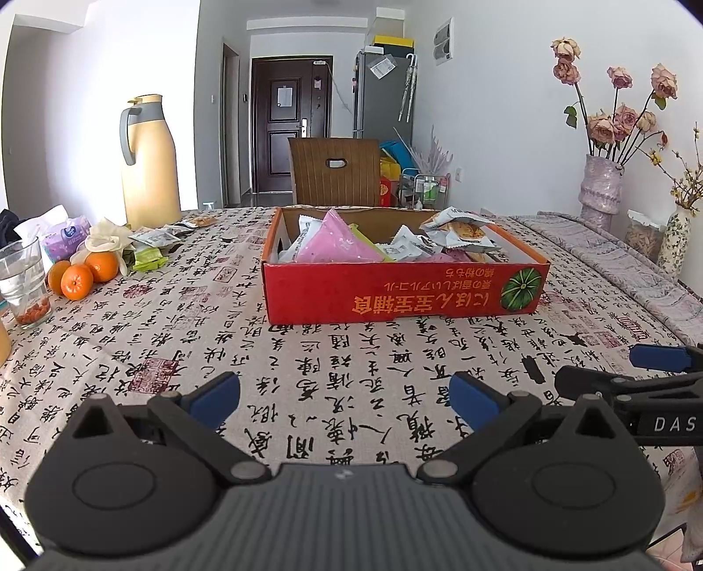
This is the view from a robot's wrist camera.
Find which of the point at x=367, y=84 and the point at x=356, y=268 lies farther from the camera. the point at x=367, y=84
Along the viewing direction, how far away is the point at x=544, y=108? 1.00 m
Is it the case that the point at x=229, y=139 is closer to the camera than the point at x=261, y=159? yes
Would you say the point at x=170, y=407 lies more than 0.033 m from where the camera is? yes
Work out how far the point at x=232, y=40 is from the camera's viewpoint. 2.84 m
